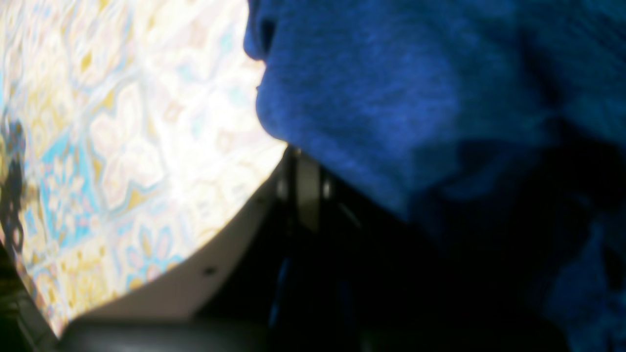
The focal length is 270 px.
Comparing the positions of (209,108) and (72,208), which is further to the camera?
(72,208)

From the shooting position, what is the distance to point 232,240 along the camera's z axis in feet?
0.218

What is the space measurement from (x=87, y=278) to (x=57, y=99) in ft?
0.469

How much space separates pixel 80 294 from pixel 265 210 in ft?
0.795

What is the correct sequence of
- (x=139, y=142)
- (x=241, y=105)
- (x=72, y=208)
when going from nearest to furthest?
1. (x=241, y=105)
2. (x=139, y=142)
3. (x=72, y=208)

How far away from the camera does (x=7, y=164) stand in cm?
25.4

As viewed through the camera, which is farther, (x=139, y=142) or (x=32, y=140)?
(x=32, y=140)

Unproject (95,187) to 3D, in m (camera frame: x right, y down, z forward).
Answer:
(-0.161, 0.008, 0.197)

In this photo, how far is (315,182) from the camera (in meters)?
0.094

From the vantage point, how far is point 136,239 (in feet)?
0.595

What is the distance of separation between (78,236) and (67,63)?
0.133 meters

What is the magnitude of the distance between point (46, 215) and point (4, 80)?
138mm

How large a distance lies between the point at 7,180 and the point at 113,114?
0.623 feet

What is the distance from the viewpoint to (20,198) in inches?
9.80

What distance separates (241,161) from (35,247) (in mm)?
255

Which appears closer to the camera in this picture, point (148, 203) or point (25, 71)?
point (148, 203)

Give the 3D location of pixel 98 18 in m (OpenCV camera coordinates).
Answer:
(-0.144, -0.106, 0.177)

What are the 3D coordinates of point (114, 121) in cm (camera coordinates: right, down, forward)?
(-13.4, -3.7, 18.0)

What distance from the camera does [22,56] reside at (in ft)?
0.741

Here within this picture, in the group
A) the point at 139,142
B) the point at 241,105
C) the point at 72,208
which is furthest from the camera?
the point at 72,208

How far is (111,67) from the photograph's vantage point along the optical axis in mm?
176

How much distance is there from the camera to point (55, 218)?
0.740 ft

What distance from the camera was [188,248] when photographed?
16.1 cm
